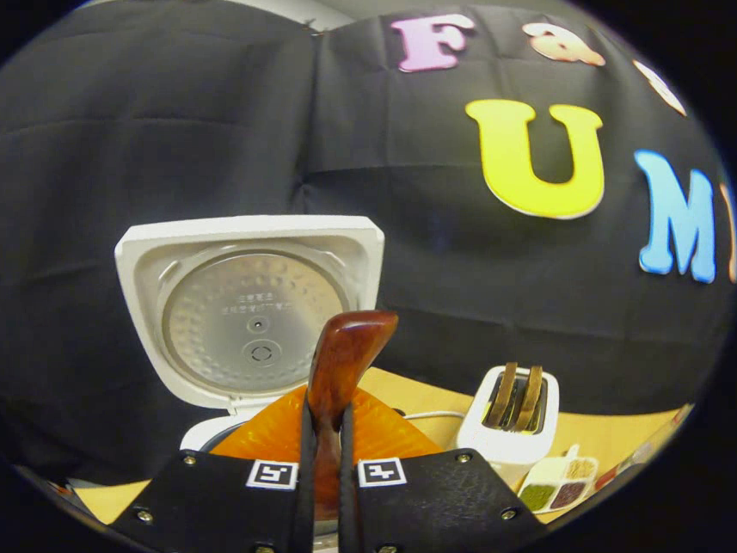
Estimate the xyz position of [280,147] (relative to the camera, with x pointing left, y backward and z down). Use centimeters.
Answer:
(28.2, -81.4, -49.9)

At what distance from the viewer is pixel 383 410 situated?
111mm

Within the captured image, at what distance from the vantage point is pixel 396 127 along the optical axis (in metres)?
0.619

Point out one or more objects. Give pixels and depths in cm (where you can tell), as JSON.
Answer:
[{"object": "rice cooker", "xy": [249, 316], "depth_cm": 24.0}, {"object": "chopstick holder", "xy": [509, 429], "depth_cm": 25.3}, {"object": "table", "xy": [598, 437]}, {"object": "wooden spoon", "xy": [339, 368], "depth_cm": 9.7}]

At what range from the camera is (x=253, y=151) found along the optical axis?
77.0cm

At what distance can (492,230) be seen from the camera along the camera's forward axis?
0.577m

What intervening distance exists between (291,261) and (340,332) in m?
0.164

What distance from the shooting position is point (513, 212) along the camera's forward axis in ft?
1.779

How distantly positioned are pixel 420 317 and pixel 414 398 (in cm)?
24.3

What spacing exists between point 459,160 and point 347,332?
620 millimetres

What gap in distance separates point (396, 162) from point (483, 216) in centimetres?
26.0

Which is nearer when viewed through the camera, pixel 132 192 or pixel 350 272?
pixel 350 272

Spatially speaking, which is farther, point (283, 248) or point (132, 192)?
point (132, 192)

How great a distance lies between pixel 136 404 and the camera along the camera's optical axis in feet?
1.890

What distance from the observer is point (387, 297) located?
0.734 m

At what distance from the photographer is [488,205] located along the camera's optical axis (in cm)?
56.8

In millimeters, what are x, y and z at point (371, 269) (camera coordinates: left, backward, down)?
(-3, -270, -7)

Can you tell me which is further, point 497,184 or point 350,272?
point 497,184
